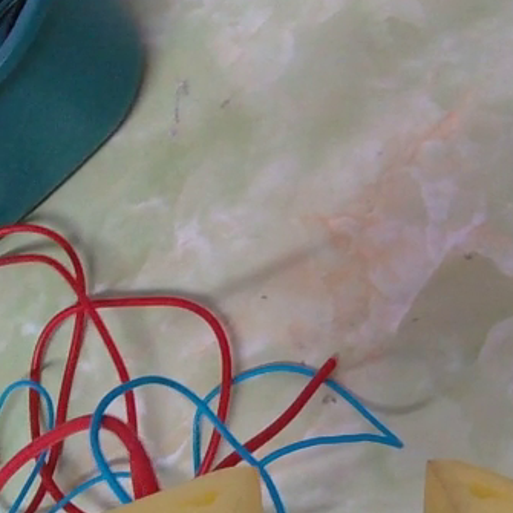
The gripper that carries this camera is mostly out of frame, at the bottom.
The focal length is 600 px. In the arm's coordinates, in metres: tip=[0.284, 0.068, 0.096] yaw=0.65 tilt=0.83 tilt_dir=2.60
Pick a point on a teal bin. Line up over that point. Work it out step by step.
Teal bin: pixel (57, 89)
Spot straight below the gripper: (460, 475)
Gap right in the image ≈ -0.121 m
Gap up in the image ≈ 0.132 m
Image right, in the arm's axes = (cos(yaw), sin(yaw)) = (cos(0.65), sin(0.65)) = (0.796, 0.605)
Image up, in the arm's axes = (-sin(yaw), cos(yaw)) = (-0.605, 0.796)
Move = gap right · image right + gap up · image up = -0.121 · (0.796, 0.605) + 0.132 · (-0.605, 0.796) = (-0.176, 0.032) m
Goal = tip + move = (0.284, 0.068) + (-0.176, 0.032) = (0.108, 0.100) m
Length of the move = √((-0.176)² + 0.032²) = 0.179 m
Lined up to begin with (within 0.02 m)? 0.179 ≥ 0.02, so no
